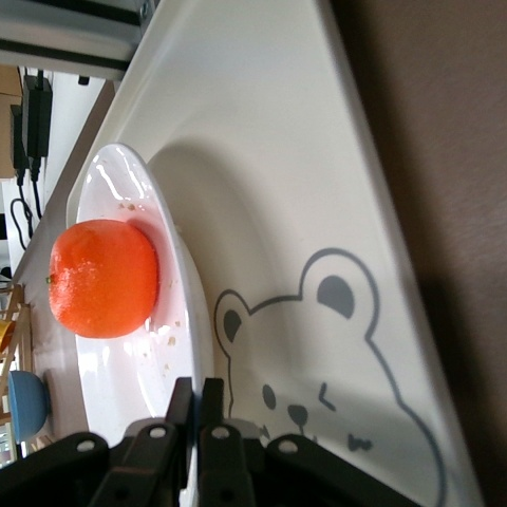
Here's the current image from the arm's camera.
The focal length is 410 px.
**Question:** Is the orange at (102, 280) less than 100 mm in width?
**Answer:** yes

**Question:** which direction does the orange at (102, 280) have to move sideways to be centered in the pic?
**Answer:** right

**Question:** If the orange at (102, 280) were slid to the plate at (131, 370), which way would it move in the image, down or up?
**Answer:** down

